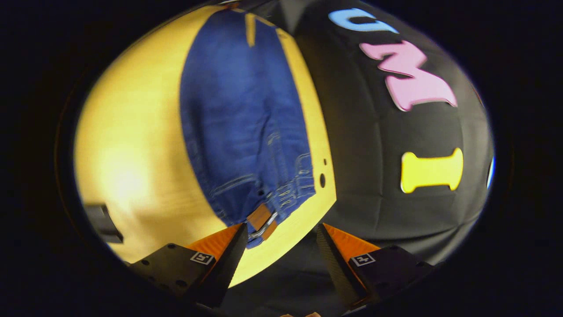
**Question:** What distance is the surface at x=330, y=197 from the camera at?
(a) 23.5 in (b) 43.9 in
**Answer:** a

**Question:** From where the camera stands, is the surface at x=253, y=144 or the surface at x=309, y=188 closer?
(a) the surface at x=253, y=144 (b) the surface at x=309, y=188
**Answer:** a

**Question:** How far is the surface at x=330, y=197 located from the surface at x=312, y=161?
(a) 15.7 in (b) 10.4 in (c) 6.9 in (d) 4.5 in
**Answer:** b

**Question:** So how far away from us is the surface at x=357, y=232 in this picture?
(a) 5.4 in (b) 25.4 in (c) 55.0 in (d) 11.8 in
**Answer:** b

**Question:** Depth of the surface at x=360, y=204 from the viewer?
(a) 10.7 in (b) 15.8 in (c) 23.3 in (d) 34.4 in
**Answer:** c

**Question:** Which lies at the greater depth: the surface at x=340, y=193 or the surface at x=312, y=161?
(a) the surface at x=312, y=161 (b) the surface at x=340, y=193
**Answer:** b

